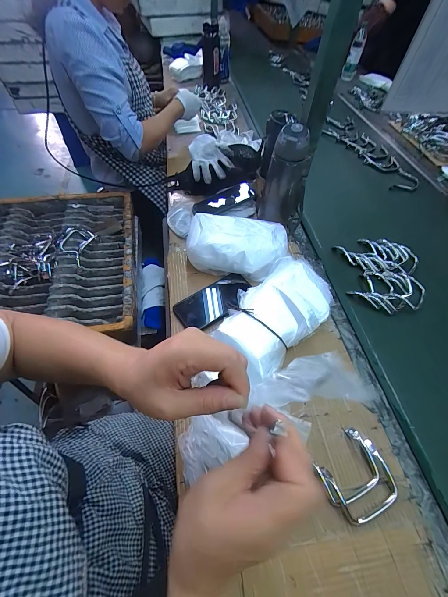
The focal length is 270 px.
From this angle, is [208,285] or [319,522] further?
[208,285]

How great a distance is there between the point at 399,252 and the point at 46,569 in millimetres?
778

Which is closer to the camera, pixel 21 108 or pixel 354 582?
pixel 354 582

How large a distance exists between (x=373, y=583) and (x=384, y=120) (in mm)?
1468

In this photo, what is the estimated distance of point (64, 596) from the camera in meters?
0.19

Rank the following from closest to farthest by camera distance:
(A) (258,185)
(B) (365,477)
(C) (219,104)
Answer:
(B) (365,477)
(A) (258,185)
(C) (219,104)

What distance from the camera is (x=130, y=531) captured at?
32.6 cm

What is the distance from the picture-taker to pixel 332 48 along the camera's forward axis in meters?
0.48

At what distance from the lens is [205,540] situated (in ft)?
0.59

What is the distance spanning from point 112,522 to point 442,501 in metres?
0.44

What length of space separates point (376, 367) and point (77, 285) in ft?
2.33

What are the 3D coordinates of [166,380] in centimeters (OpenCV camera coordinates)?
(-4.5, 6.4, 21.0)

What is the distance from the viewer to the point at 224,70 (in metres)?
1.21

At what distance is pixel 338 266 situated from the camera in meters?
0.64

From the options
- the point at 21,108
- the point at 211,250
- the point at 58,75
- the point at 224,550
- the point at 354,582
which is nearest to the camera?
the point at 224,550

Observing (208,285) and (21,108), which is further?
(21,108)

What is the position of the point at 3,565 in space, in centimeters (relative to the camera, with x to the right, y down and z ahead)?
(-14.2, 17.2, 17.2)

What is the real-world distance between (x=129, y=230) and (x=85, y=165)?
5.736 feet

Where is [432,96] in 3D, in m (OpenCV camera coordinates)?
(0.458, -0.445, 0.588)

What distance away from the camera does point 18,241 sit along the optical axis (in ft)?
2.49

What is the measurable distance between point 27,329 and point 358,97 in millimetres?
1604

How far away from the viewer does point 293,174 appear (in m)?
0.57

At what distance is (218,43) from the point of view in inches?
42.49
